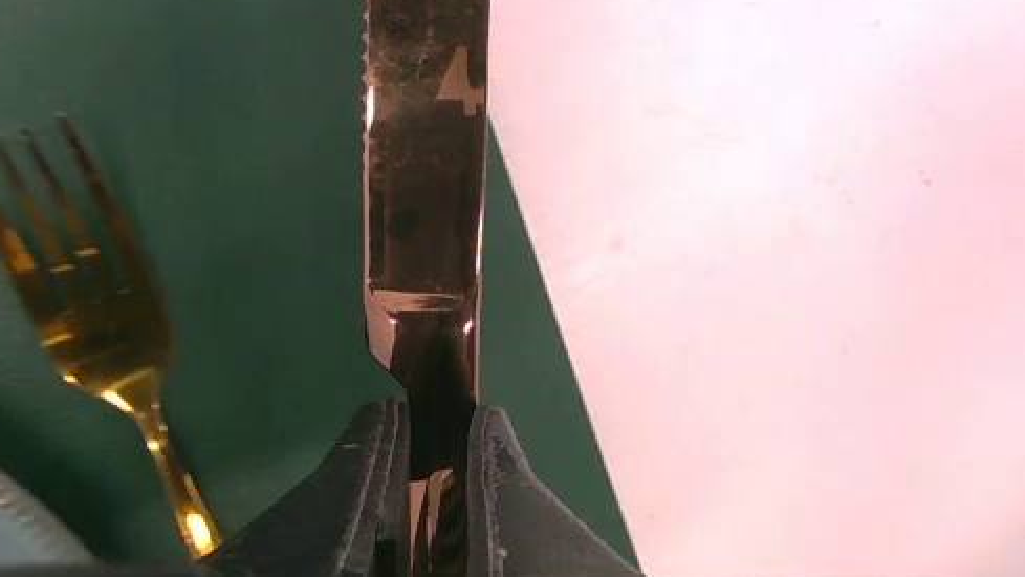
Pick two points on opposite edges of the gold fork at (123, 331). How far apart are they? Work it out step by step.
Actual size ≈ 2.3 cm
Edge pixels: (55, 365), (166, 310)
Size in pixels = √((166 − 55)² + (365 − 310)²) = 124 px
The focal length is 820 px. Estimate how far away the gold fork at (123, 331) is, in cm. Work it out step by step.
Distance = focal length × actual size / size in pixels = 820 × 2.3 / 124 = 15.2 cm
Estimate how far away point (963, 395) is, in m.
0.28
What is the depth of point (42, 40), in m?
0.15
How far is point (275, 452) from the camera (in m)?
0.18
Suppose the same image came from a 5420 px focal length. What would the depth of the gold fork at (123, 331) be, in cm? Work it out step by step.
Distance = focal length × actual size / size in pixels = 5420 × 2.3 / 124 = 100.5 cm
